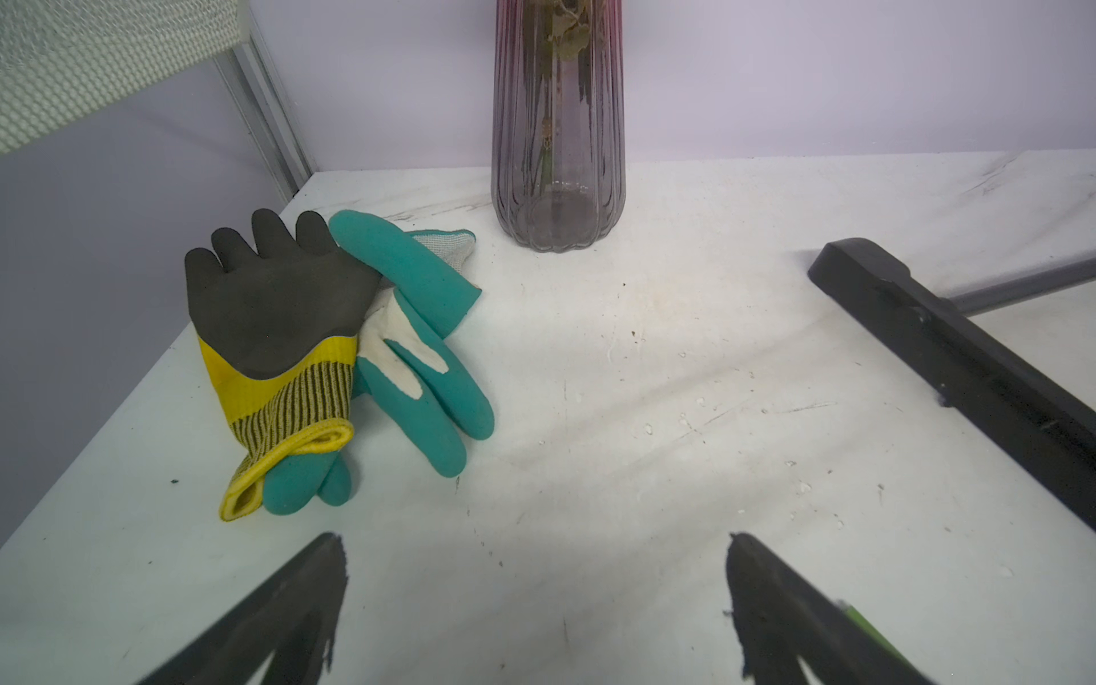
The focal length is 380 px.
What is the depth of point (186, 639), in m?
0.15
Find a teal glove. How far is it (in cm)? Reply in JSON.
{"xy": [414, 285], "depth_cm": 21.2}
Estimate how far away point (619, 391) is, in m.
0.21
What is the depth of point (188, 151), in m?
0.30
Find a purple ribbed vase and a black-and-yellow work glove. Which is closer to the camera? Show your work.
Purple ribbed vase: at (557, 149), depth ≈ 24.3 cm
Black-and-yellow work glove: at (273, 307), depth ≈ 21.2 cm
Compare the depths: 21.2 < 24.3
Answer: black-and-yellow work glove
